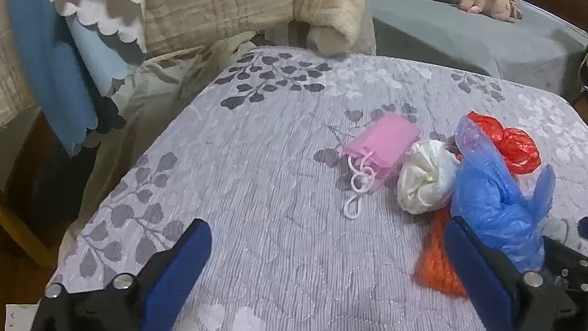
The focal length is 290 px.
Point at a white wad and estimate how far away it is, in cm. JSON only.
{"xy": [426, 177], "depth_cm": 19.0}
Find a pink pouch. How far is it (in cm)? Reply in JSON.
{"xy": [381, 148], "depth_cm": 23.8}
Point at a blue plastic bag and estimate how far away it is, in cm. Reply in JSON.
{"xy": [497, 198], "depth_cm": 15.6}
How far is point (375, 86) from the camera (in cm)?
36.9
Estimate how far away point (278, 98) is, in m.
0.34
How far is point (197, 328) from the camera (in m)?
0.13
